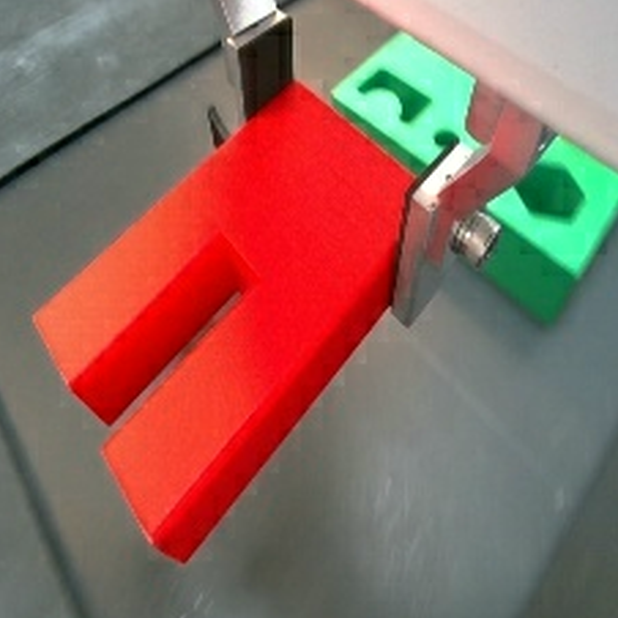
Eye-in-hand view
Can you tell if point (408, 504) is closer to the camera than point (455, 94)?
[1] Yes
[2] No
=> 1
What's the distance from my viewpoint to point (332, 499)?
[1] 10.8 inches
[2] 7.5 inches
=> 1
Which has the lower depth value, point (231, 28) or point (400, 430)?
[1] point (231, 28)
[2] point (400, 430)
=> 1
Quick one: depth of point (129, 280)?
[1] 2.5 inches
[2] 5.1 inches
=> 2
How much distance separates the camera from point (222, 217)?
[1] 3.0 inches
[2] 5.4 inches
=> 2
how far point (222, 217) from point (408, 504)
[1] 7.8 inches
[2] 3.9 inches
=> 1
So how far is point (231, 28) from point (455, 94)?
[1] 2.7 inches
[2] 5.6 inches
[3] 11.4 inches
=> 3
